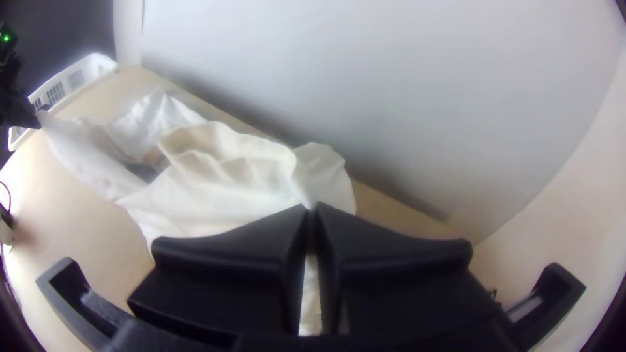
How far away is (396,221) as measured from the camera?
0.438 metres

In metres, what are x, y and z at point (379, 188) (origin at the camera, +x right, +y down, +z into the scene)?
(0.221, 0.129, 0.720)

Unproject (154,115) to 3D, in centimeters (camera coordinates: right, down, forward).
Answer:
(-38.3, -8.3, 43.8)

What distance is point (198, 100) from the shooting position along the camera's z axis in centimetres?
53.6

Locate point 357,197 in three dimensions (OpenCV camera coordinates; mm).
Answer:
(92, 100, 458)

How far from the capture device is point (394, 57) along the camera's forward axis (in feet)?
1.569

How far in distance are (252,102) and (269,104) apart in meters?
0.073

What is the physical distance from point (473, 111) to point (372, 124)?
287mm

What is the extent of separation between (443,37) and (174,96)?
69.4 cm

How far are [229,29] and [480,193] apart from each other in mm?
966

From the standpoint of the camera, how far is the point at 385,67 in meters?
0.502

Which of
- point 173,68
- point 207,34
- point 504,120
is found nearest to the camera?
point 504,120

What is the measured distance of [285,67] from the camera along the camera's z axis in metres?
0.613

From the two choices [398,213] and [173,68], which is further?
[173,68]

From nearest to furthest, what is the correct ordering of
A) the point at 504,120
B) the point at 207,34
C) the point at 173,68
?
1. the point at 504,120
2. the point at 207,34
3. the point at 173,68

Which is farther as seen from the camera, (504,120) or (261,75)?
(261,75)

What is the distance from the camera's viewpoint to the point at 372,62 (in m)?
0.509

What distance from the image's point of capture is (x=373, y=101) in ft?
1.857

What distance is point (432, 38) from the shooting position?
0.413 m

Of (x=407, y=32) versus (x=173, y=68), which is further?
(x=173, y=68)

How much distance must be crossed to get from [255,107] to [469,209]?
824mm

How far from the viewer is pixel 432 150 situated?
570 millimetres

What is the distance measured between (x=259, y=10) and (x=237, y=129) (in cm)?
35.1
